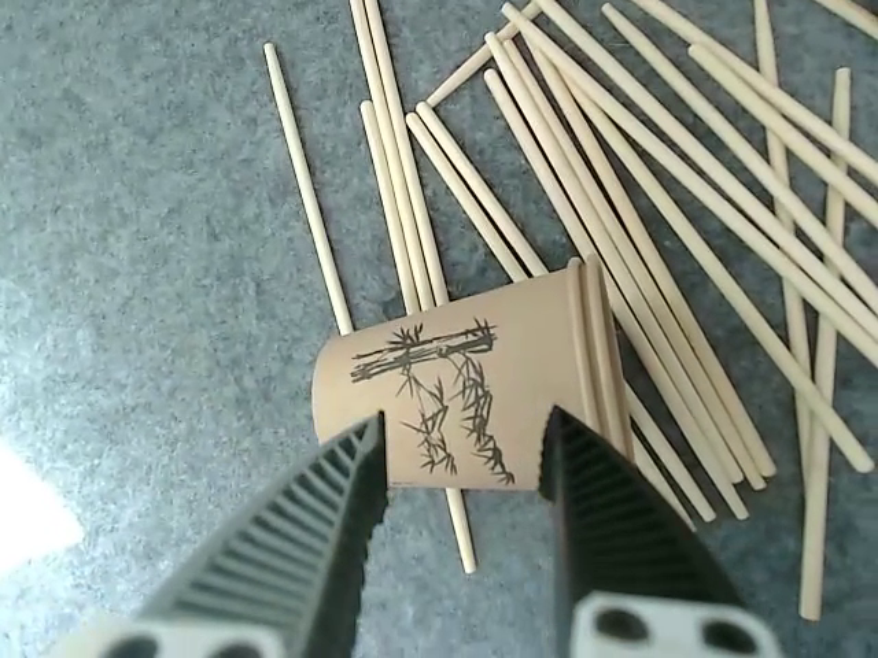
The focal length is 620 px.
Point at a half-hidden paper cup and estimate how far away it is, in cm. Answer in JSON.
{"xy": [468, 376], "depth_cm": 17.6}
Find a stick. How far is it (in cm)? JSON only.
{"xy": [284, 108], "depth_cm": 26.7}
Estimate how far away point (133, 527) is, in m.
0.267
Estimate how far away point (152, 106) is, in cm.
28.6
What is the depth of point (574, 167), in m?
0.239
